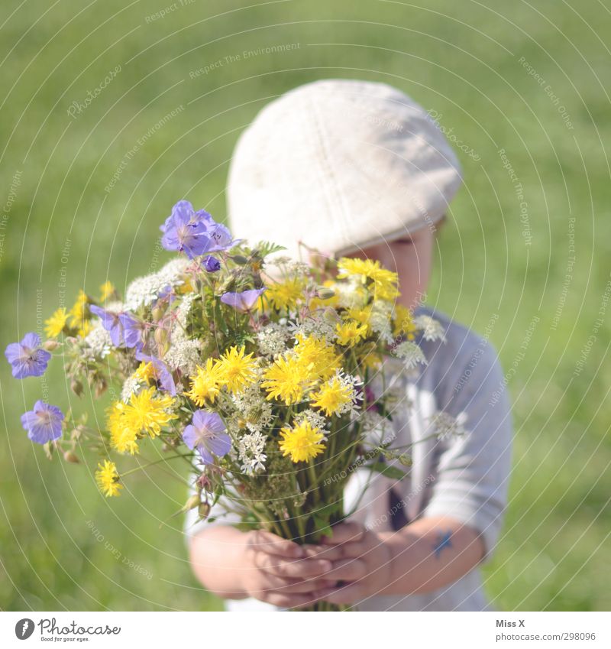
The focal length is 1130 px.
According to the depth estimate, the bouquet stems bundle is 79.5 cm from the camera.
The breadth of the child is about 32.0 cm.
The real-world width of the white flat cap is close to 20.8 cm.
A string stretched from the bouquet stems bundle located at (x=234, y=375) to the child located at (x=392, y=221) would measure 28.0 cm.
